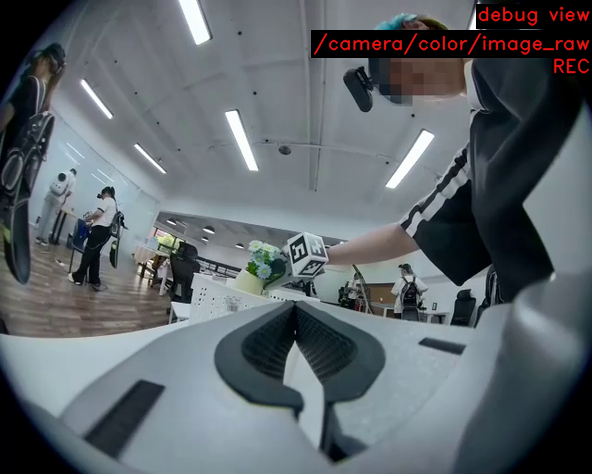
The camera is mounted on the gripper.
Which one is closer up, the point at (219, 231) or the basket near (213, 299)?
The basket near (213, 299).

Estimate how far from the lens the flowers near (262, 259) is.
0.36 metres.

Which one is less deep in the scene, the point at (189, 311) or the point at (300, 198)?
The point at (189, 311).

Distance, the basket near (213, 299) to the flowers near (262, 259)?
0.16 metres.

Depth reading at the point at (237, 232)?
5.83 metres.

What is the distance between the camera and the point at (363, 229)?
3.22 metres.

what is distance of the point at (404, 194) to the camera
2.80 metres.

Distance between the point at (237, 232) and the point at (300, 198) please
3.56 metres.

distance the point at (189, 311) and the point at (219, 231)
5.41 metres.

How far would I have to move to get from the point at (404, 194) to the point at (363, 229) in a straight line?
1.35 metres.

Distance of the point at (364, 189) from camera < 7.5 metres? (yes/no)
Yes.

